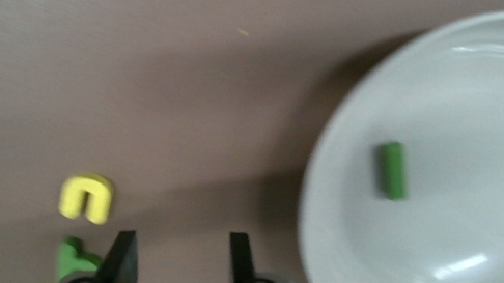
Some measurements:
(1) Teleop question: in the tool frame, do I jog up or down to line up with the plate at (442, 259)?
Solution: down
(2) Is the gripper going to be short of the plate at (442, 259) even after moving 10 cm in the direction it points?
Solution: No.
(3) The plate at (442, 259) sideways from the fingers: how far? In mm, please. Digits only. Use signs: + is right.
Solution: 147
